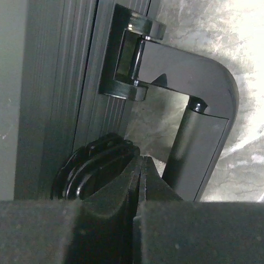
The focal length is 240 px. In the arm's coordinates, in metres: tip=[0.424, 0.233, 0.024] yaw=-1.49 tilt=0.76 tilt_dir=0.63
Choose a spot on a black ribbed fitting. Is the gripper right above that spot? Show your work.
Black ribbed fitting: at (90, 173)
Going straight down, the gripper lands at: (151, 154)
Offset right in the picture ≈ -0.002 m
Offset up in the picture ≈ 0.008 m, after correcting for the viewing angle (in raw pixels, the point is below the landing spot)
Picture right, in the arm's axes = (cos(yaw), sin(yaw)) = (cos(-1.49), sin(-1.49)) = (0.081, -0.997)
Picture up, in the arm's axes = (-sin(yaw), cos(yaw)) = (0.997, 0.081)
Move = offset right × picture right + offset up × picture up = -0.002 × (0.081, -0.997) + 0.008 × (0.997, 0.081) = (0.008, 0.003) m
New position = tip + move = (0.424, 0.233) + (0.008, 0.003) = (0.432, 0.236) m
Length of the move = √(0.008² + 0.003²) = 0.009 m
Lined up (within 0.02 m)? 0.009 < 0.02, so yes
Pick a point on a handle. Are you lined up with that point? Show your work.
Handle: at (200, 115)
Going straight down, the gripper lands at: (151, 154)
Offset right in the picture ≈ 0.038 m
Offset up in the picture ≈ 0.033 m
Picture right, in the arm's axes = (cos(yaw), sin(yaw)) = (cos(-1.49), sin(-1.49)) = (0.081, -0.997)
Picture up, in the arm's axes = (-sin(yaw), cos(yaw)) = (0.997, 0.081)
Move = offset right × picture right + offset up × picture up = 0.038 × (0.081, -0.997) + 0.033 × (0.997, 0.081) = (0.036, -0.035) m
New position = tip + move = (0.424, 0.233) + (0.036, -0.035) = (0.460, 0.198) m
Length of the move = √(0.036² + (-0.035)²) = 0.050 m
Lined up (within 0.02 m)? 0.050 ≥ 0.02, so no
